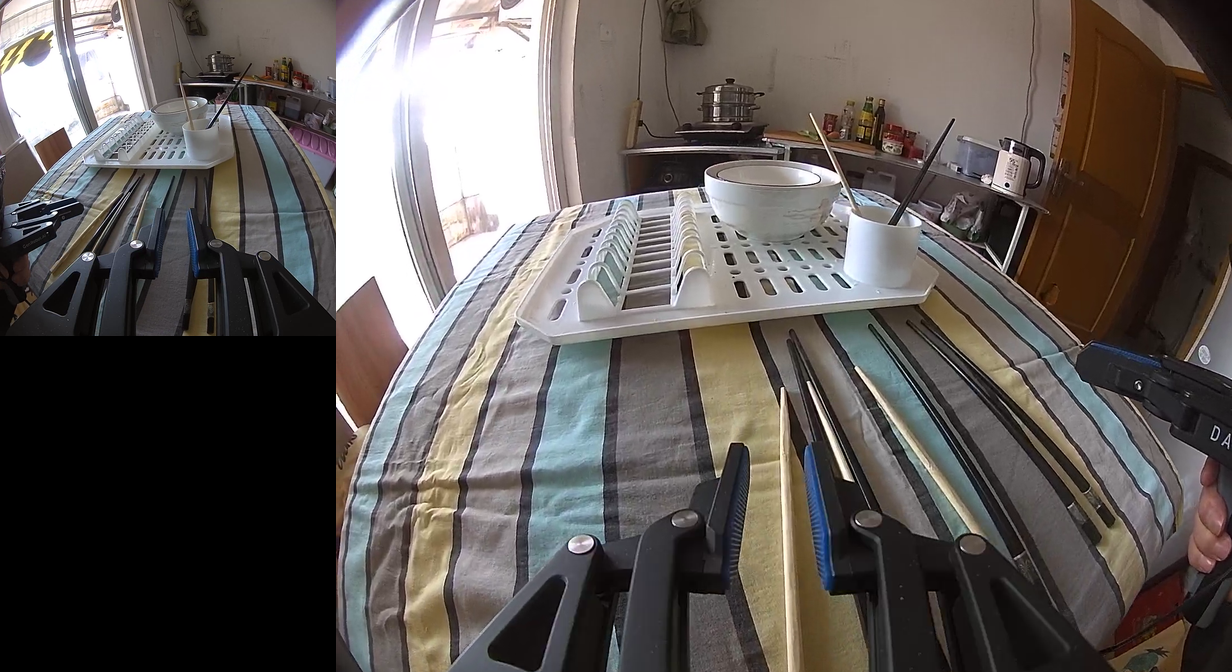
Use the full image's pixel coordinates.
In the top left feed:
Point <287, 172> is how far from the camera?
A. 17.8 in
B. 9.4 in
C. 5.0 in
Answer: B
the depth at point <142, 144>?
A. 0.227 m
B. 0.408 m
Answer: B
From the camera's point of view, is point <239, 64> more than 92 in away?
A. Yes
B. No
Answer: B
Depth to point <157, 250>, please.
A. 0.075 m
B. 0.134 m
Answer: A
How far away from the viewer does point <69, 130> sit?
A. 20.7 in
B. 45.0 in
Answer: B
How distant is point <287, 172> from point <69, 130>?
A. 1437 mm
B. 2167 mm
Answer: A
